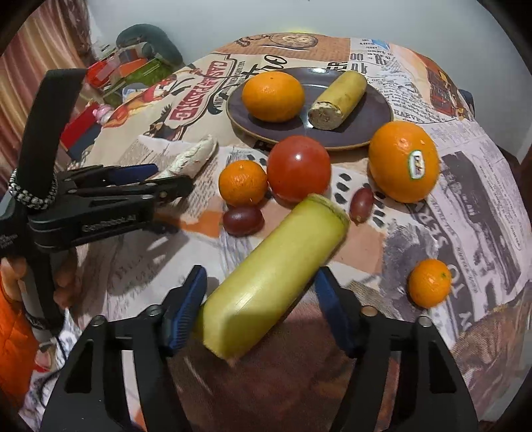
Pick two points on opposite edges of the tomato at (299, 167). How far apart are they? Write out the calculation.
Actual size: about 4.5 cm
Edges: (267, 178), (329, 157)
Size in the image = sqrt((329 - 267)^2 + (178 - 157)^2) = 65 px
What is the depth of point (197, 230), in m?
0.15
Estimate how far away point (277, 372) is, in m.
0.09
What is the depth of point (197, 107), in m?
0.25
